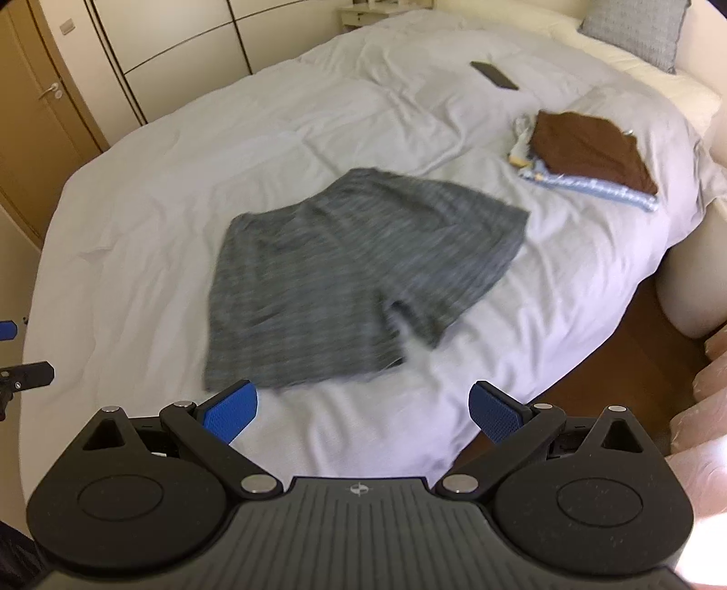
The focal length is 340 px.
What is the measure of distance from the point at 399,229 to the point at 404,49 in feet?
2.471

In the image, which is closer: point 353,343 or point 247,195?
point 353,343

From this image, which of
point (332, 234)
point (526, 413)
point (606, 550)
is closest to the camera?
point (606, 550)

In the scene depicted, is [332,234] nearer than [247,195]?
Yes

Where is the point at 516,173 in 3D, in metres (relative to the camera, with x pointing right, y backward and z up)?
(0.286, -0.567, 0.264)

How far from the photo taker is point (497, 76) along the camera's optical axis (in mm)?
690

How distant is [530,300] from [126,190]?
96.4 centimetres

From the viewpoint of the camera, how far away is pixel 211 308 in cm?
48.4

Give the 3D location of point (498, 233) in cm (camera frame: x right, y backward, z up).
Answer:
(19.8, -47.6, 11.6)

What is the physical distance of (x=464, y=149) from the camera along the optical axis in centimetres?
63.7

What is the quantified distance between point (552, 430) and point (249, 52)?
8.168 feet

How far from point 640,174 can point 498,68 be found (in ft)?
1.660

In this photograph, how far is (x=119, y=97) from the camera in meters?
1.321

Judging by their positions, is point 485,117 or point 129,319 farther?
point 485,117

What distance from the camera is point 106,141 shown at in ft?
4.650

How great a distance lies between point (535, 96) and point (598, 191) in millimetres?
361

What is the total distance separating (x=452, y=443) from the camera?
388mm

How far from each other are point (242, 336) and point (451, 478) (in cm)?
42.9

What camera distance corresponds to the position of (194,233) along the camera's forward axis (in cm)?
59.0

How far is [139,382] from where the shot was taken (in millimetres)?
427

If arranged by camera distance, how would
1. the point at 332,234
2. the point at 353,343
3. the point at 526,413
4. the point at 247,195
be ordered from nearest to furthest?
the point at 526,413
the point at 353,343
the point at 332,234
the point at 247,195

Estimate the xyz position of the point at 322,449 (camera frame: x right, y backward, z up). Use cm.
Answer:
(-5.2, -36.2, -16.0)

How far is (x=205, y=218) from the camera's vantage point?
61.0cm
